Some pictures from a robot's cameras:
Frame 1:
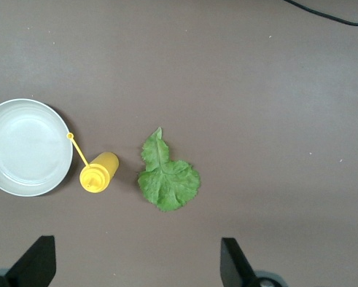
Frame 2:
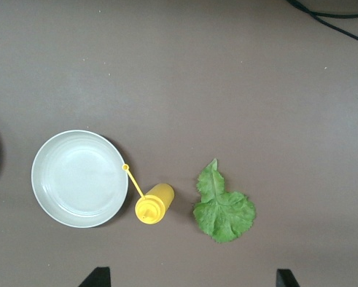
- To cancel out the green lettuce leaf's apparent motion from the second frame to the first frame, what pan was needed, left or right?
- Left
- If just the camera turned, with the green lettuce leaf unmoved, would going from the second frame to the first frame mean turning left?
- No
